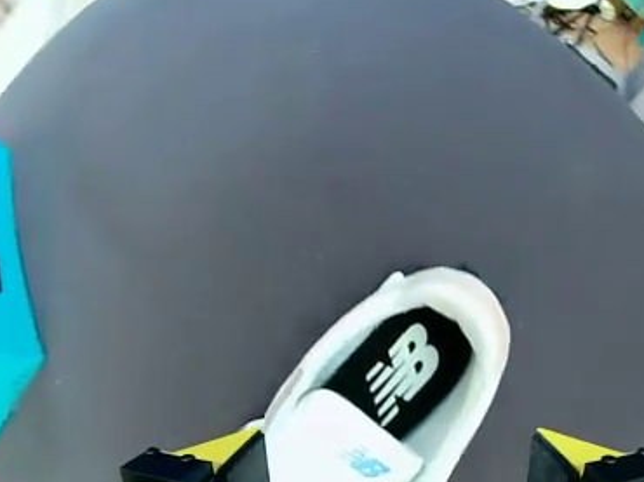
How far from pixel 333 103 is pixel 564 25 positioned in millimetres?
1400

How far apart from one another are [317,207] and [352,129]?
0.076m

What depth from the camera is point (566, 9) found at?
0.749 m

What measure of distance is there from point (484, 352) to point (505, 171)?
19.0 centimetres

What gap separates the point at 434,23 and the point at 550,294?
0.300 m

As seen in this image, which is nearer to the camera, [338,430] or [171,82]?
[338,430]

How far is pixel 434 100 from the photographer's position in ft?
0.985

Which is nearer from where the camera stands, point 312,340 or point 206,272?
point 312,340

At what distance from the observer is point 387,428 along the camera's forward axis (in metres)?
0.190

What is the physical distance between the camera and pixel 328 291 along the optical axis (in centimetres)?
26.2

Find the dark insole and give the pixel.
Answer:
[406,368]

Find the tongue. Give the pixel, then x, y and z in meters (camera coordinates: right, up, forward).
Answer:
[324, 470], at (-0.003, -0.103, 0.144)

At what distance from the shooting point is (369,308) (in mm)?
172

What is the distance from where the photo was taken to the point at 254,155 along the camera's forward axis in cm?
30.9

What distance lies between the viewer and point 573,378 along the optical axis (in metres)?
0.210

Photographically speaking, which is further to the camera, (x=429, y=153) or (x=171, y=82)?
(x=171, y=82)

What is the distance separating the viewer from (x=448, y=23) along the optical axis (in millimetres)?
332

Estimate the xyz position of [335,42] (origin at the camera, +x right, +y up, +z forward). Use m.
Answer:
(0.003, 0.205, 0.341)

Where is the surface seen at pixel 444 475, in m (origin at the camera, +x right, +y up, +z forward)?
(0.052, -0.106, 0.135)
